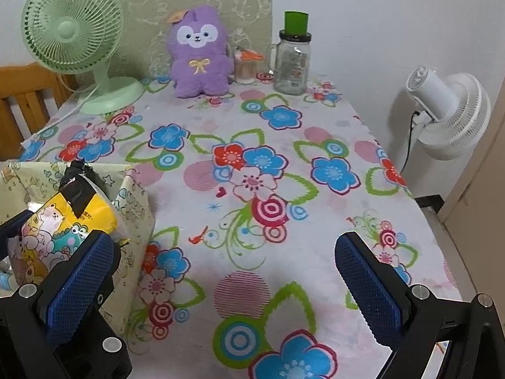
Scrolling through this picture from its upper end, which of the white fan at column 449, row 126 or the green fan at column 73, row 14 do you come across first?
the green fan
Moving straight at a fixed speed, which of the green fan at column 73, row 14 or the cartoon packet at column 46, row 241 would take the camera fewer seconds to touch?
the cartoon packet
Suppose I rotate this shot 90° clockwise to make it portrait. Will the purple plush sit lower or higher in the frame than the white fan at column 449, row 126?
higher
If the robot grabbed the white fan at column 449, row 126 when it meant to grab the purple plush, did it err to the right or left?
right
